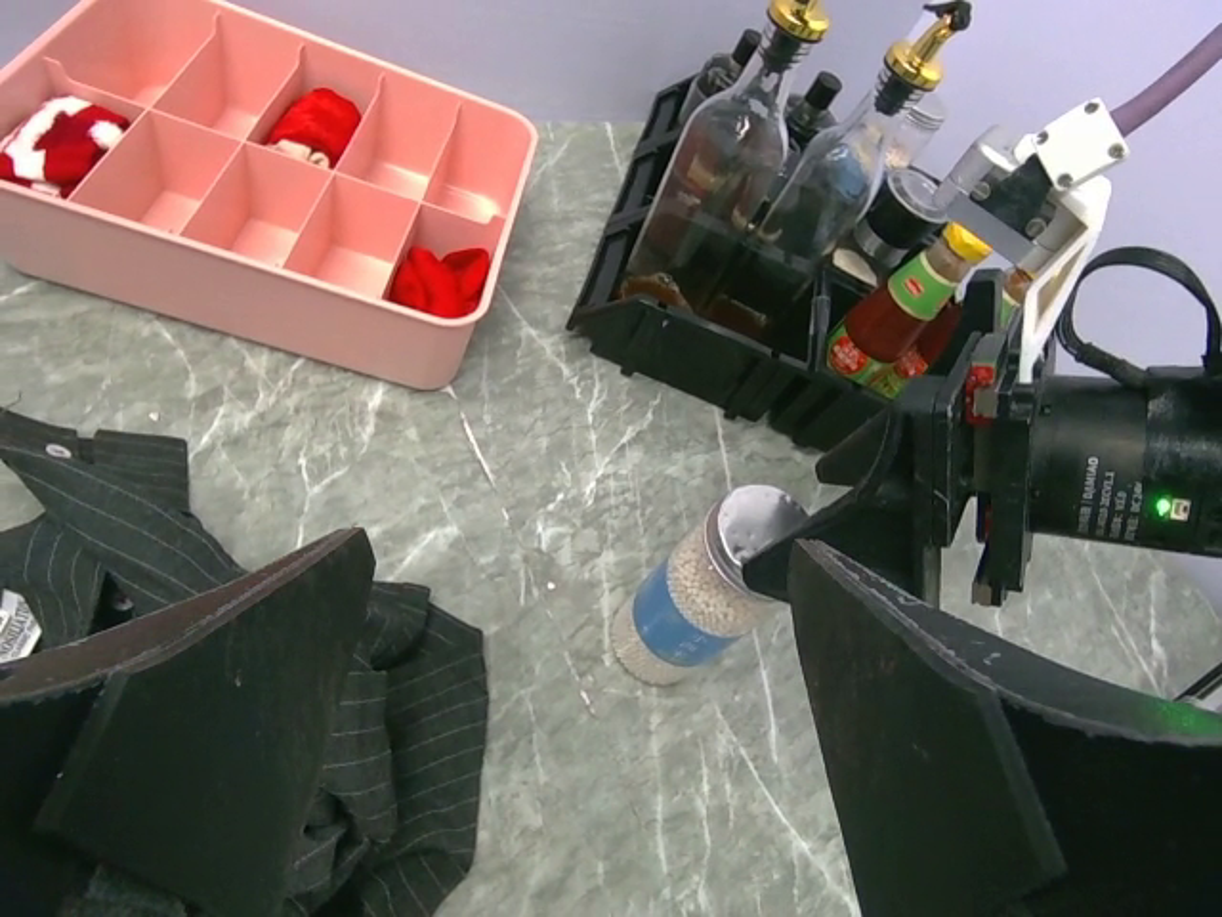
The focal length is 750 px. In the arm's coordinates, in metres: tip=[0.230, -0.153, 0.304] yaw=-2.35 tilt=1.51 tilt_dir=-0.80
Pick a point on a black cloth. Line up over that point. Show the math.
Black cloth: pixel (117, 549)
Where the gripper would land: (407, 810)
Error right in the picture ≈ -0.140 m
Error up in the picture ≈ 0.074 m
Picture right, in the arm's axes = (cos(yaw), sin(yaw)) = (cos(-2.35), sin(-2.35)) = (-0.703, -0.711)
Picture up, in the arm's axes = (-sin(yaw), cos(yaw)) = (0.711, -0.703)
Move = error right × picture right + error up × picture up = -0.140 × (-0.703, -0.711) + 0.074 × (0.711, -0.703) = (0.151, 0.048) m
Goal = tip + move = (0.230, -0.153) + (0.151, 0.048) = (0.381, -0.105) m
Distance to move = √(0.151² + 0.048²) = 0.158 m
Lined up already (within 0.02 m)? 0.158 ≥ 0.02, so no
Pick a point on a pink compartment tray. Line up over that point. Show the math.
Pink compartment tray: pixel (197, 224)
Where the gripper would land: (407, 810)
Error right in the picture ≈ -0.185 m
Error up in the picture ≈ 0.307 m
Picture right, in the arm's axes = (cos(yaw), sin(yaw)) = (cos(-2.35), sin(-2.35)) = (-0.703, -0.711)
Picture up, in the arm's axes = (-sin(yaw), cos(yaw)) = (0.711, -0.703)
Move = error right × picture right + error up × picture up = -0.185 × (-0.703, -0.711) + 0.307 × (0.711, -0.703) = (0.348, -0.084) m
Goal = tip + move = (0.230, -0.153) + (0.348, -0.084) = (0.578, -0.237) m
Distance to move = √(0.348² + (-0.084)²) = 0.358 m
Lined up already (within 0.02 m)? 0.358 ≥ 0.02, so no
